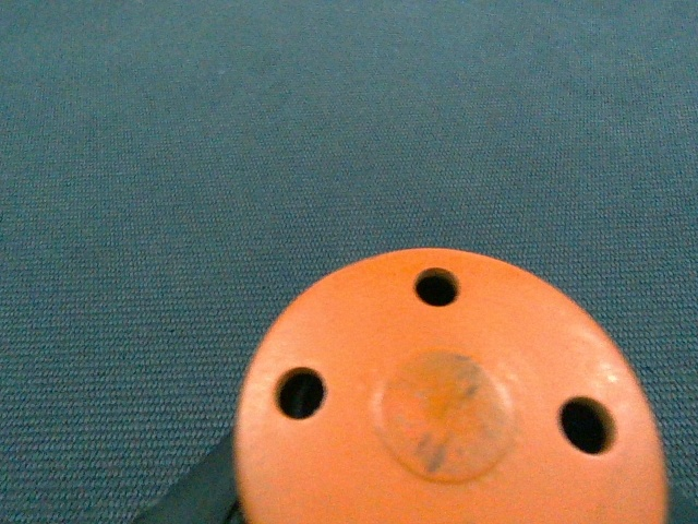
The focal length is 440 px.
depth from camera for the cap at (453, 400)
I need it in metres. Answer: 0.065 metres
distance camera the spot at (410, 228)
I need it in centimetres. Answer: 17.2 centimetres
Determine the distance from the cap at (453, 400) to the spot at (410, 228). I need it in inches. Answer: 4.5 inches
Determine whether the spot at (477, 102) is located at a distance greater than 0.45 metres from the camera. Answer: no
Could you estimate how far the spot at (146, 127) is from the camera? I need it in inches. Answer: 8.6 inches
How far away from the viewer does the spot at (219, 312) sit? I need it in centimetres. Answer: 15.2 centimetres
